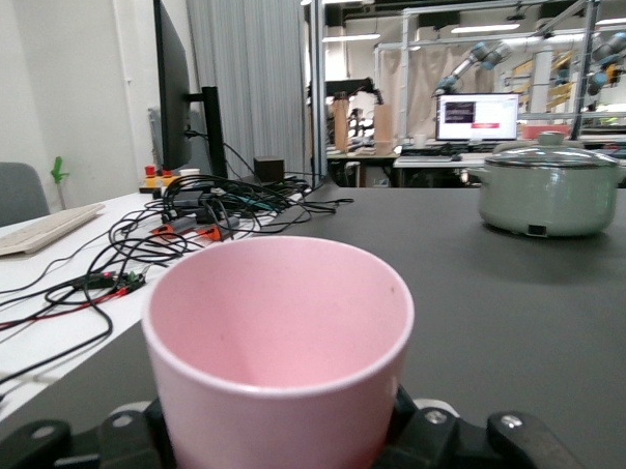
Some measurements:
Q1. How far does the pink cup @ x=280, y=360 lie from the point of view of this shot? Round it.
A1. Approximately 15 centimeters

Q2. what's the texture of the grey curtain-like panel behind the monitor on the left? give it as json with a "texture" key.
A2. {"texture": "vertical folds"}

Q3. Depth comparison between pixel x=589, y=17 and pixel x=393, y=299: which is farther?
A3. Pixel x=589, y=17

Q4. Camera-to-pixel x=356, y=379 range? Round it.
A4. Approximately 8 centimeters

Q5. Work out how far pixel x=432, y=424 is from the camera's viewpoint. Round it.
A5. Approximately 11 centimeters

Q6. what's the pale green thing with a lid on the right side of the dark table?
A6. a cooking pot

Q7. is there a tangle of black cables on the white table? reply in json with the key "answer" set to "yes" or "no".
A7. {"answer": "yes"}

